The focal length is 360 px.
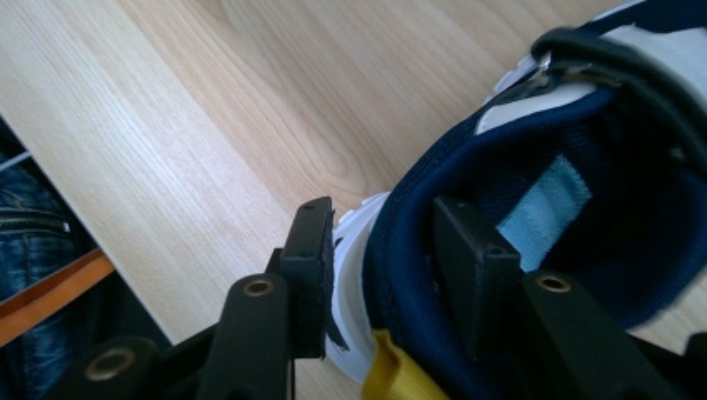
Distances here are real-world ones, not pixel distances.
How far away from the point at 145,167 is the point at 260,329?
16.0 centimetres

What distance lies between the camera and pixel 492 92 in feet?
0.616

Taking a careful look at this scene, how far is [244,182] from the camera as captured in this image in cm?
18.3

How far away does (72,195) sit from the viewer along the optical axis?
0.182m

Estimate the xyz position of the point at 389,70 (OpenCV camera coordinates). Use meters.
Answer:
(0.019, -0.067, 0.189)

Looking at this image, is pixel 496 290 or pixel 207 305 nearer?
pixel 496 290

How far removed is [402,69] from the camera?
190mm

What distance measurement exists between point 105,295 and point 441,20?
22.3cm

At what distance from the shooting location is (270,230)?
0.590ft

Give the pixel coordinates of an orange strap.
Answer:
(50,292)

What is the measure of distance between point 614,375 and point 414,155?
0.143 metres

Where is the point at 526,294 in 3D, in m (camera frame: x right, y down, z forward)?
(0.031, 0.017, 0.065)

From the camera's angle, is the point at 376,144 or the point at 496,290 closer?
the point at 496,290

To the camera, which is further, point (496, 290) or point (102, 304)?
point (102, 304)

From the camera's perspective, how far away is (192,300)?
0.577 ft

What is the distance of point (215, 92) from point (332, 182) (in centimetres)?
7.8

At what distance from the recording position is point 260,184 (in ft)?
0.599

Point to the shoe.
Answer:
[582, 167]

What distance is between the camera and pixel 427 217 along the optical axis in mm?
97
